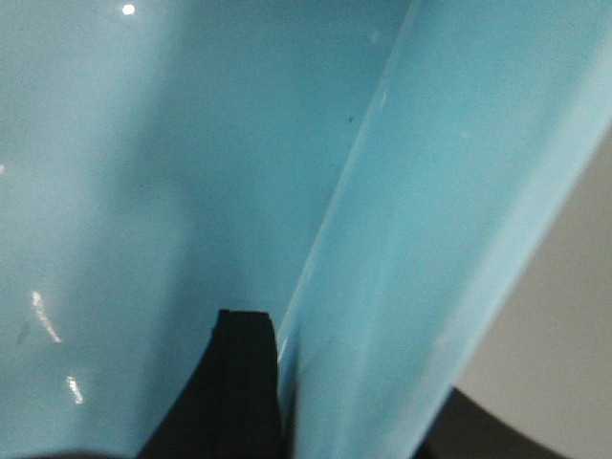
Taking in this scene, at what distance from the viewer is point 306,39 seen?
0.434 ft

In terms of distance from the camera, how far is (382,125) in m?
0.129

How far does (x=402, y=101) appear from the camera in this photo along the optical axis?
12.1cm

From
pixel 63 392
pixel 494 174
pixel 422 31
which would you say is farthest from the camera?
pixel 63 392

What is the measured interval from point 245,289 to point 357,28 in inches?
3.36

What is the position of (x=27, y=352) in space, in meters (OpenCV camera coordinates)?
(-0.087, 0.044, 0.148)

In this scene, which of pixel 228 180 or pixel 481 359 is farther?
pixel 481 359

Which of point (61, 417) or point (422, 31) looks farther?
point (61, 417)

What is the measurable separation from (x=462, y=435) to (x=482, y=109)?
5.1 cm

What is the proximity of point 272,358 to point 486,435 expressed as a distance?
42 millimetres

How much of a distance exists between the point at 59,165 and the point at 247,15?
6.8cm

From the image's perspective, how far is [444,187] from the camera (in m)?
0.081

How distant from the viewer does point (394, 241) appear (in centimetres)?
9.7

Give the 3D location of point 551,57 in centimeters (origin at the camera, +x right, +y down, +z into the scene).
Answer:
(3.8, -2.4, 7.4)

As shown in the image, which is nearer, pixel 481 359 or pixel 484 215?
pixel 484 215

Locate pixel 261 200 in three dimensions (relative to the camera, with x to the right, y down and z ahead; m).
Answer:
(-0.013, -0.004, 0.143)

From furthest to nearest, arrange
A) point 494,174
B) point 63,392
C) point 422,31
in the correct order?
1. point 63,392
2. point 422,31
3. point 494,174

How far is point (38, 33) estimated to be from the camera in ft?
0.412

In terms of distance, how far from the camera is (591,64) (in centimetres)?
9.1

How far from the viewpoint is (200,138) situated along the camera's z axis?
13.7 cm

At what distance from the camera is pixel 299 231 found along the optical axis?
14.7 centimetres

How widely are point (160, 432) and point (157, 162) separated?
85 millimetres

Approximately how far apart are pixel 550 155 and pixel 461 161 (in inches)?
1.66
